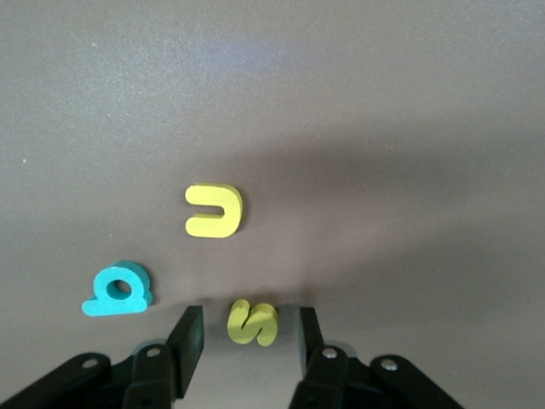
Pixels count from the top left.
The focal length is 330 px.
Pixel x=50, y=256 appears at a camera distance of 159mm.
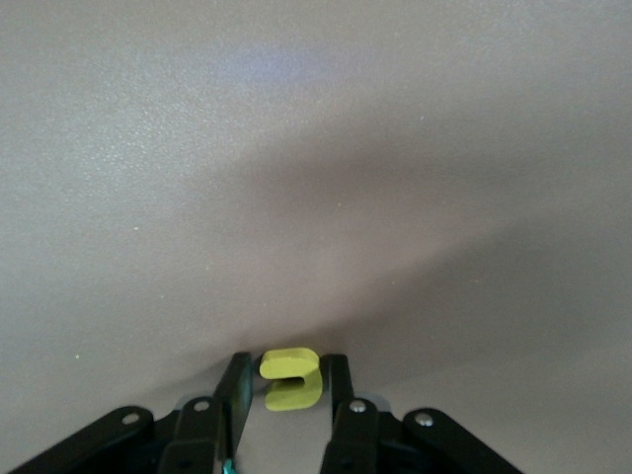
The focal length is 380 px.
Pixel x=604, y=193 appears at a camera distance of 143mm.
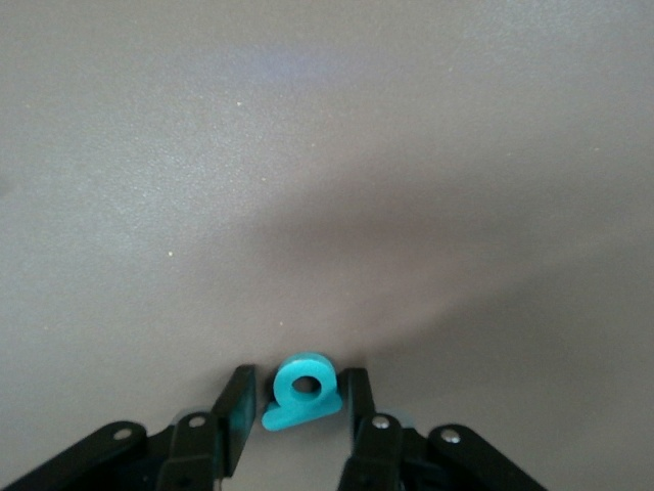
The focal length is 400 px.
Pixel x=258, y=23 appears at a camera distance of 140mm.
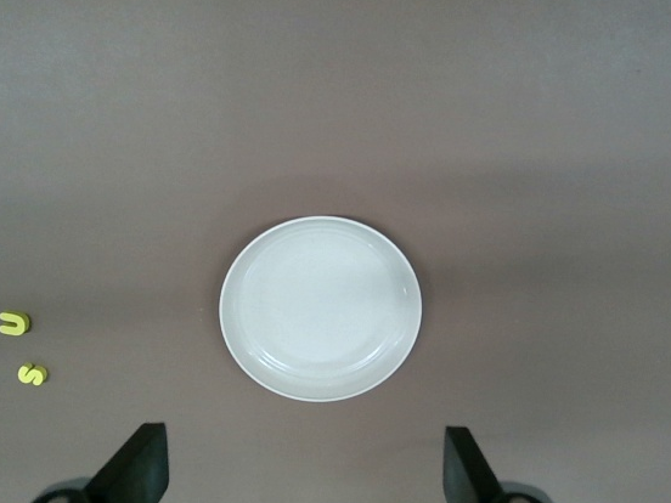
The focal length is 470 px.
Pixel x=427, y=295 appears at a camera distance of 485mm.
